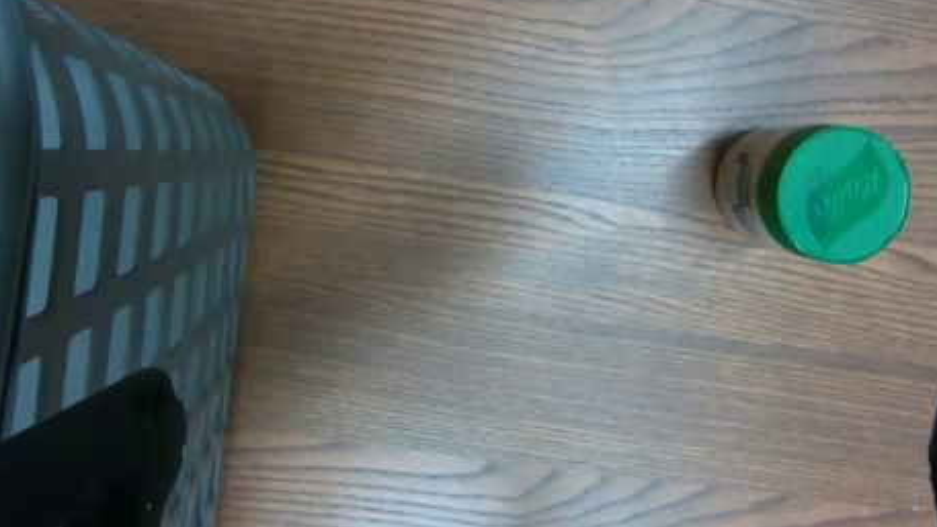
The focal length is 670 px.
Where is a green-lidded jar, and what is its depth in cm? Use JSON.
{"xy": [812, 183], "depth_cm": 30.8}
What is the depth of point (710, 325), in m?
0.396
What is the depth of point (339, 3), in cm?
37.3
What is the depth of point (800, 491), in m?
0.405
